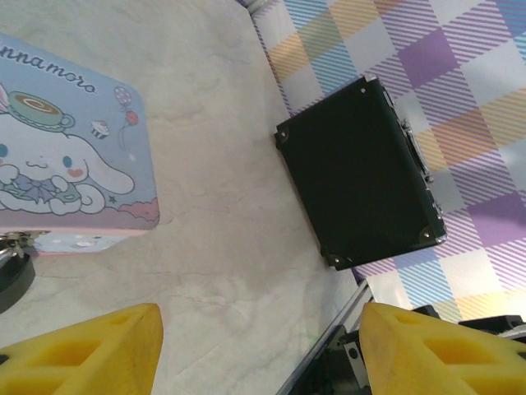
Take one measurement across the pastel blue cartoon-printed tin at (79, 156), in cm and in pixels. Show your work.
Real size: about 14.0 cm
Endpoints: (79, 66), (79, 251)
Size in pixels = 251 - 66 = 185 px
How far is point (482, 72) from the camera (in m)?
0.609
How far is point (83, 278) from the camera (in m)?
0.262
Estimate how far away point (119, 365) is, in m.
0.066
